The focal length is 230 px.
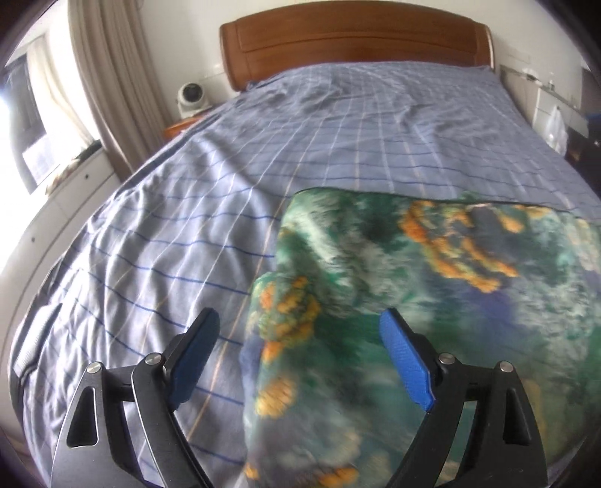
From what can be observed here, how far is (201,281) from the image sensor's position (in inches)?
9.40

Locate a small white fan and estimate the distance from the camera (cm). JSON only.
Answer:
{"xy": [191, 97], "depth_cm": 131.3}

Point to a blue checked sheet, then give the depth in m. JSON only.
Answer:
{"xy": [337, 124], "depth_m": 0.507}

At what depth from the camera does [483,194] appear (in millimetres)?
264

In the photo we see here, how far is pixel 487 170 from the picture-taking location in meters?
0.317

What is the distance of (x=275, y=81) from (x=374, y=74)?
574mm

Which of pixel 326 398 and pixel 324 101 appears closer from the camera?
pixel 326 398

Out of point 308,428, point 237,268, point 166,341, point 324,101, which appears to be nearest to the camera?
point 308,428

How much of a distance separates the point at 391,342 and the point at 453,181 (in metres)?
0.309

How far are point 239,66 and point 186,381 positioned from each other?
1.762 meters

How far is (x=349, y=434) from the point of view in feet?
0.280

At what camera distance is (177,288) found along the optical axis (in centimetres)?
23.7

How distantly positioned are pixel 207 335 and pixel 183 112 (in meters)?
1.869

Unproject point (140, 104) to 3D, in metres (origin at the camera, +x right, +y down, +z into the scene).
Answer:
(-1.261, -1.117, 1.204)

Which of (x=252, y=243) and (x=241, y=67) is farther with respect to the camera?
(x=241, y=67)

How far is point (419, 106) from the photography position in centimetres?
64.8

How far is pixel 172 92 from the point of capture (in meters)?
1.430

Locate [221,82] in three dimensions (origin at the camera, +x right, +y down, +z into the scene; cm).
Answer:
(-63.2, -130.8, 139.7)

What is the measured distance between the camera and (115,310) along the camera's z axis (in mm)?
222
